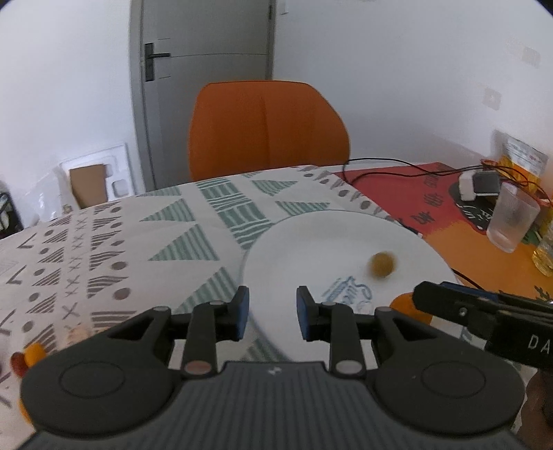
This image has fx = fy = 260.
Input: Is the white charger at (475, 185) at a shallower depth than the small brownish-yellow fruit at (382, 265)?
Output: No
Input: Judging by depth only, is the white plate at (311, 249) nearer to the viewer than the orange chair at (268, 128)?
Output: Yes
Input: Seen from the camera, which is farther off, the surface at (225, 332) or the surface at (171, 62)?
Output: The surface at (171, 62)
Input: Who's farther from the camera here, the surface at (333, 292) or the surface at (259, 36)?
Output: The surface at (259, 36)
Input: Which would the camera see as farther away: the surface at (303, 75) or the surface at (211, 293)?
Output: The surface at (303, 75)
Input: Find the distance between the surface at (206, 244) and the camera. (in cm) Roughly is fine. Don't use digits.
Output: Twenty-eight centimetres
Input: Please give distance of the orange chair at (268, 128) from the white charger at (475, 185). (in cm) Roughly is fine. Don't use digits.
Output: Fifty-six centimetres
